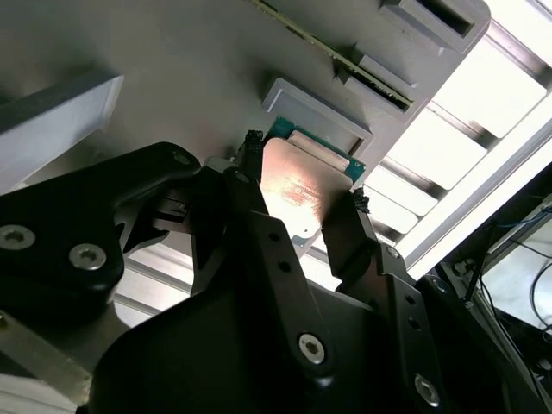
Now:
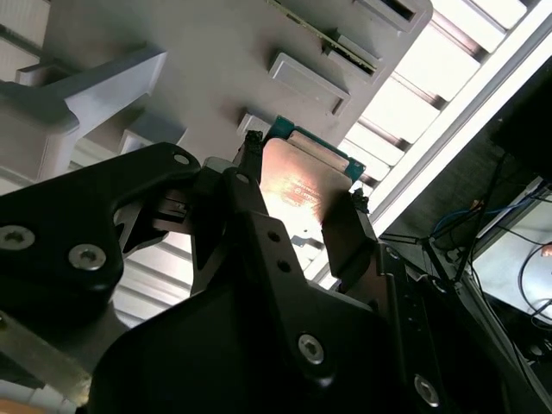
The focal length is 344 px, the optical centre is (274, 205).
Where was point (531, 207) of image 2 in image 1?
[544, 220]
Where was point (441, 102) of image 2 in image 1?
[487, 137]
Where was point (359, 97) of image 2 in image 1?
[384, 136]
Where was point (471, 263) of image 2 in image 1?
[480, 277]
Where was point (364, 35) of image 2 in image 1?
[393, 53]
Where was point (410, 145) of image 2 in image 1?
[446, 191]
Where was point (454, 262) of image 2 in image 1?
[461, 276]
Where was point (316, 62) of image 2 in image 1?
[327, 92]
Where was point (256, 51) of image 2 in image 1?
[245, 74]
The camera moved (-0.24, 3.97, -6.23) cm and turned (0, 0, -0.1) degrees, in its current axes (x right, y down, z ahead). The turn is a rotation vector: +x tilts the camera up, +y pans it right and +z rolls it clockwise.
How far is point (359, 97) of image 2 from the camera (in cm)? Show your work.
In image 1: (384, 136)
Lens distortion: small
With the camera's turn undone = (384, 136) rotated by (0, 0, 0.1) degrees = (384, 136)
Parallax in y = 136 - 97 = 39 px
Pixels from centre = 136 - 205 = -69 px
Depth = (focal length * move down - pixels from centre * move ahead) / parallax = (344 * 3.97 - (-69) * (-6.23)) / 39 = (1365.68 - 429.87) / 39 = 935.81 / 39 = 24.0 cm
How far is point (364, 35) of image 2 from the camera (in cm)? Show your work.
In image 1: (393, 53)
Lens distortion: small
With the camera's turn undone = (393, 53) rotated by (0, 0, 0.1) degrees = (393, 53)
Parallax in x = 393 - 364 = 29 px
Pixels from centre = 393 - 274 = 119 px
Depth = (focal length * move right - pixels from centre * move ahead) / parallax = (344 * (-0.24) - 119 * (-6.23)) / 29 = (-82.56 - (-741.37)) / 29 = 658.81 / 29 = 22.7 cm
